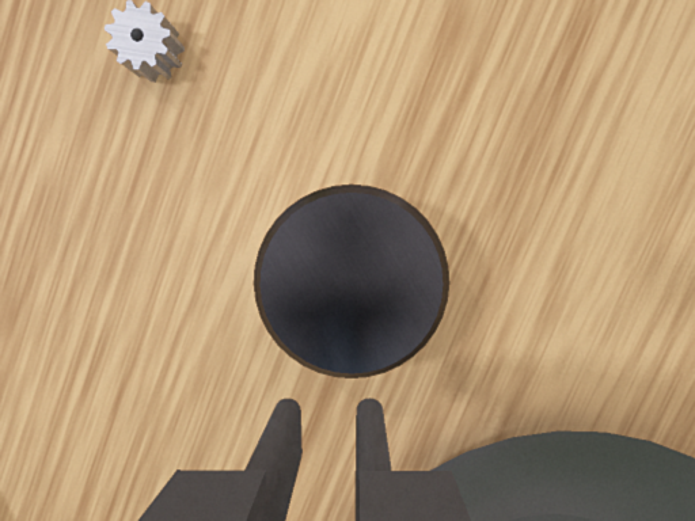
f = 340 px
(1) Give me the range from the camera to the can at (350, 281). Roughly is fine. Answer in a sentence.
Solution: The distance between the camera and the can at (350, 281) comes out to 6 inches.
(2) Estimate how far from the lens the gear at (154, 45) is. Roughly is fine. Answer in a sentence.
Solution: The estimated depth of the gear at (154, 45) from the camera is 6 inches.
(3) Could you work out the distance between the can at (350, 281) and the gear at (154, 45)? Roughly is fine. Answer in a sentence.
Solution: The gear at (154, 45) lies at a distance from the can at (350, 281) of about 6 inches.
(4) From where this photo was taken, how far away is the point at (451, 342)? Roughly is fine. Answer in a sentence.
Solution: The camera is separated from the point at (451, 342) by 7 inches.
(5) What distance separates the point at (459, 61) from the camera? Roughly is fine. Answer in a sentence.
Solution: The image puts the point at (459, 61) at a depth of 7 inches.
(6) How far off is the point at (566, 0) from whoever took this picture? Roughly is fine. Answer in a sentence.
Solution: The point at (566, 0) has a depth from the camera of 7 inches.
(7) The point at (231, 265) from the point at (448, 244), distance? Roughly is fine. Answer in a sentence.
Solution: The segment joining the point at (231, 265) and the point at (448, 244) has a length of 4 inches.
